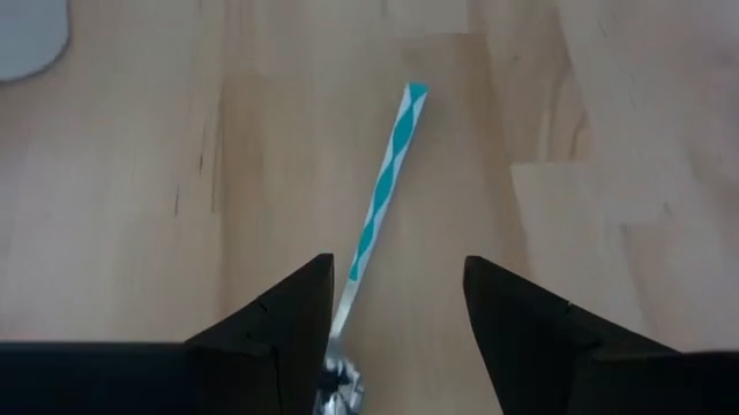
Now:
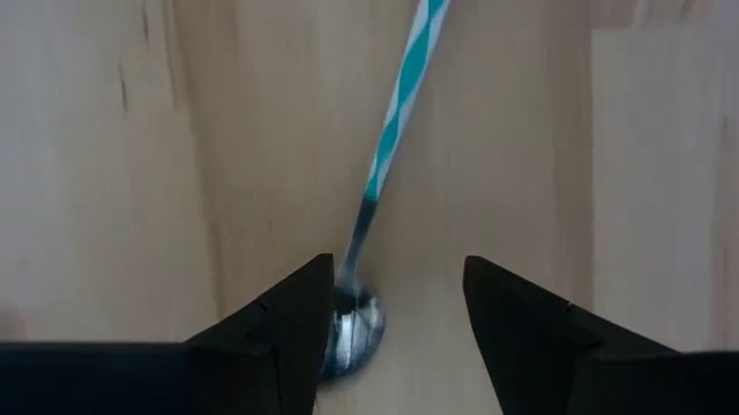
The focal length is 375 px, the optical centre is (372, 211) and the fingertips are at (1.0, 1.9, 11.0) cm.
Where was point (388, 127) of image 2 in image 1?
[366, 227]
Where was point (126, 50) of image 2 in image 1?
[184, 176]
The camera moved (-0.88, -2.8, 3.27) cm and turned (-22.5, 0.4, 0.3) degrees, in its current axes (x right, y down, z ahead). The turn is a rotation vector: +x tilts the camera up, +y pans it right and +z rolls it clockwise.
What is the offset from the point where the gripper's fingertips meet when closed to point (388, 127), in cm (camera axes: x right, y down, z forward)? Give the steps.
In image 1: (366, 227)
Lens distortion: small
Without the rotation = (366, 227) rotated by (22.5, -0.4, -0.3) degrees = (363, 74)
Disparity in y = 74 − 127 = -53 px
Pixels from centre = 74 − 211 = -137 px
Depth = (focal length × move down − pixels from centre × move ahead) / disparity = (375 × (-2.8) − (-137) × 3.27) / (-53) = (-1050 − (-447.99)) / (-53) = -602.01 / (-53) = 11.4 cm
Right of the camera = (x − centre x) × depth / focal length = (388 − 372) × 11.4 / 375 = 0.5 cm
Down from the camera = (y − centre y) × depth / focal length = (127 − 211) × 11.4 / 375 = -2.6 cm
From the fingertips = (right, down, depth) − fingertips = (0.5, -2.6, 11.4) − (1.0, 1.9, 11.0) = (-0.5, -4.5, 0.4) cm
Between the fingers? no
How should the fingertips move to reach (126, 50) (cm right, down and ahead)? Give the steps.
In image 1: (184, 176)
Lens distortion: small
Without the rotation = (184, 176) rotated by (22.5, -0.4, -0.3) degrees = (156, 14)
Disparity in y = 14 − 50 = -36 px
Pixels from centre = 14 − 211 = -197 px
Depth = (focal length × move down − pixels from centre × move ahead) / disparity = (375 × (-2.8) − (-197) × 3.27) / (-36) = (-1050 − (-644.19)) / (-36) = -405.81 / (-36) = 11.3 cm
Right of the camera = (x − centre x) × depth / focal length = (126 − 372) × 11.3 / 375 = -7.4 cm
Down from the camera = (y − centre y) × depth / focal length = (50 − 211) × 11.3 / 375 = -4.9 cm
From the fingertips = (right, down, depth) − fingertips = (-7.4, -4.9, 11.3) − (1.0, 1.9, 11.0) = (-8.4, -6.8, 0.3) cm
Between the fingers? no
